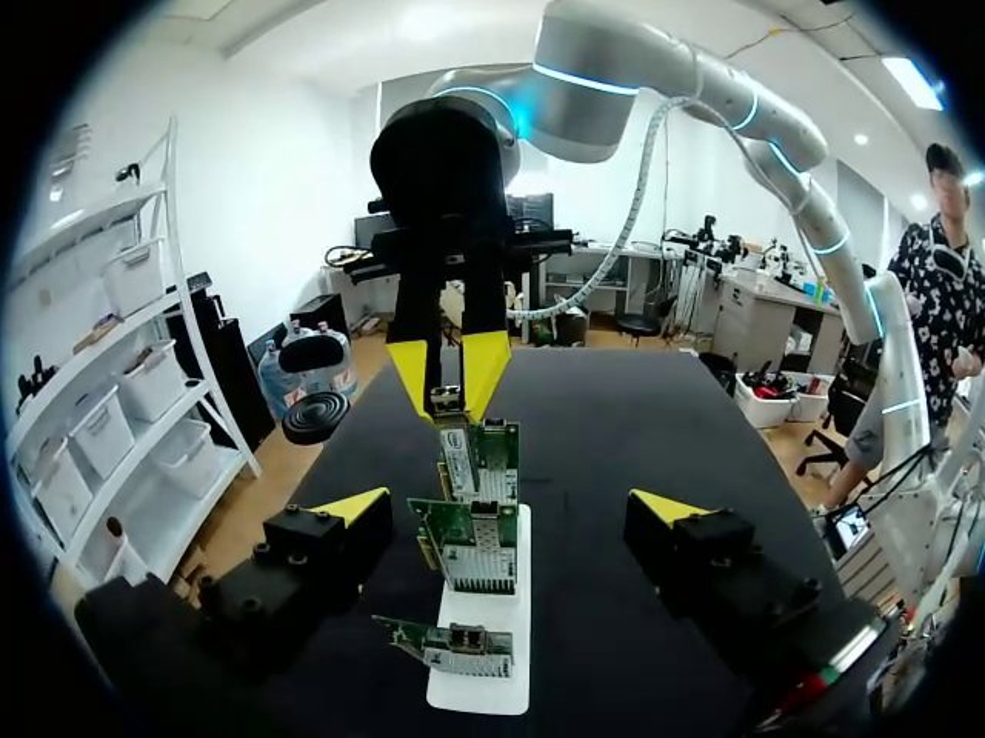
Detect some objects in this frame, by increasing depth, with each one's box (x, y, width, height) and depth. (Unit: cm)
black office chair: [279, 335, 70, 111], 109.9 cm
white storage bin: [734, 374, 62, 55], 141.3 cm
black office chair: [617, 295, 60, 52], 188.5 cm
black computer monitor: [506, 194, 48, 37], 243.7 cm
black computer monitor: [354, 214, 42, 35], 280.5 cm

